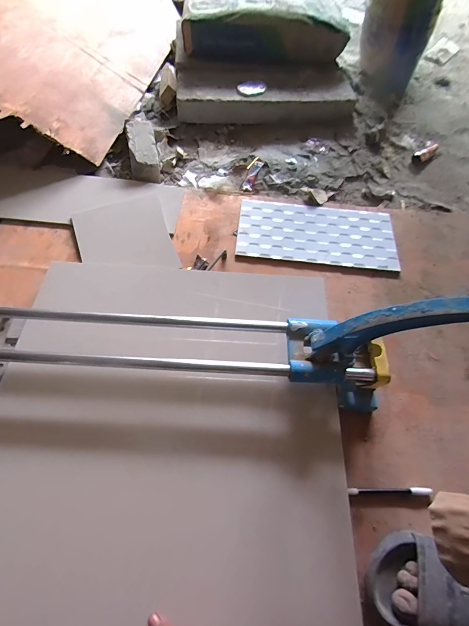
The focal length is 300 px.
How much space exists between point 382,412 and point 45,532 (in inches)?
22.65

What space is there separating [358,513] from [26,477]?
1.701 feet

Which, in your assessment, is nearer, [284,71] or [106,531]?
[106,531]

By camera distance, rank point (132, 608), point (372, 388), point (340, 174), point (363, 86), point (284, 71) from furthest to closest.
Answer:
point (363, 86) → point (284, 71) → point (340, 174) → point (372, 388) → point (132, 608)

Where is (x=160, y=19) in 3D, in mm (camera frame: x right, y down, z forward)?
(-291, -1152, 1176)

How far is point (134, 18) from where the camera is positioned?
1.108 meters

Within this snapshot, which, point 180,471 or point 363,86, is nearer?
point 180,471

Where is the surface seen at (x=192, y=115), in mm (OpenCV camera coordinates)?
(-136, -640, 972)

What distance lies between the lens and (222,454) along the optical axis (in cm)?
50.4

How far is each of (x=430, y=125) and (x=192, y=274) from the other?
100.8cm

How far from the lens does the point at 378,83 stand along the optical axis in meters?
1.090

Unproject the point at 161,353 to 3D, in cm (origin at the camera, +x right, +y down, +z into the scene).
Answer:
(-15.3, 8.4, 62.7)

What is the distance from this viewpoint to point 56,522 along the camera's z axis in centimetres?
43.6

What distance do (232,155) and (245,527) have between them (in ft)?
3.055

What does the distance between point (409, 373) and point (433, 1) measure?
125.1cm

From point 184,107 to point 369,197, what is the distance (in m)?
0.643

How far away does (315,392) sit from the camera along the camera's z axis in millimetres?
535

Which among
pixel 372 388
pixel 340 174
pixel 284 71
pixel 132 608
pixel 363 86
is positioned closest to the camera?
pixel 132 608

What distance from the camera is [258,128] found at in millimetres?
990

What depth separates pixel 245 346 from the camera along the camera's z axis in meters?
0.638

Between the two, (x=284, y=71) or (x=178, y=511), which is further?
(x=284, y=71)

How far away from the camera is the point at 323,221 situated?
30.24 inches

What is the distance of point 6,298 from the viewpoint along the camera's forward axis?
64.4 cm
